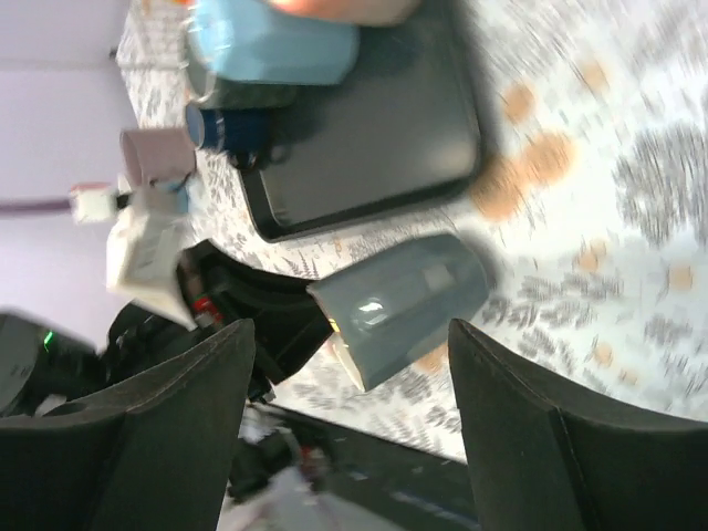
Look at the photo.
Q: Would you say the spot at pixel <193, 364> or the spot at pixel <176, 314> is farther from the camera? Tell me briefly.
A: That's the spot at pixel <176, 314>.
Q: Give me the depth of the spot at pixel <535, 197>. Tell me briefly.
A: Estimated at 27.6 cm.
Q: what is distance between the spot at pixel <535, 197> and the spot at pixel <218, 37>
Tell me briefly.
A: Roughly 24.4 cm.
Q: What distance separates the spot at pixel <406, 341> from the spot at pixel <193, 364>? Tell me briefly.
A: About 19.0 cm, straight-line.
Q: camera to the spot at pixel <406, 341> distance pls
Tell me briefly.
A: Approximately 27.6 cm.
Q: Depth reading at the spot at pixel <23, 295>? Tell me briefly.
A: Looks like 76.1 cm.
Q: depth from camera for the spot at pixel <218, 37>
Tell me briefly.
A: The depth is 30.4 cm.
